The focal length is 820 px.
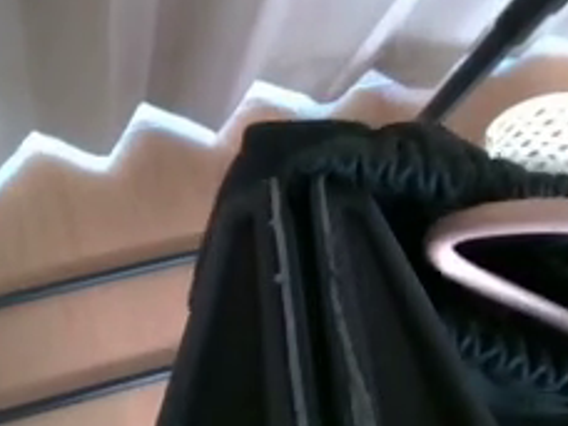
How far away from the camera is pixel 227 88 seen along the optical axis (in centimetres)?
121.9

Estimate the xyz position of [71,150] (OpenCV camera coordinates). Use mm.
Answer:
(-338, -98, 1271)

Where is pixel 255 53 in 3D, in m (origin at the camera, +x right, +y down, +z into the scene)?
(-0.042, -0.222, 1.142)

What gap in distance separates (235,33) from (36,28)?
27.6 centimetres

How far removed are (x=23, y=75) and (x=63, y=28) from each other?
0.328 feet

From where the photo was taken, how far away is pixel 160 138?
4.420 feet

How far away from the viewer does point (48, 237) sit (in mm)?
1240

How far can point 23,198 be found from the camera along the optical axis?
1.254 metres

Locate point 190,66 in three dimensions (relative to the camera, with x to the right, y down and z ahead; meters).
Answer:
(-0.135, -0.209, 1.160)

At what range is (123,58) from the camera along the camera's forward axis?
3.391 feet

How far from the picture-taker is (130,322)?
1223 mm

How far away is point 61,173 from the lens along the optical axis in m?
1.284

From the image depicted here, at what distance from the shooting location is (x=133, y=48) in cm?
103.3

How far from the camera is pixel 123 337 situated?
1.212m
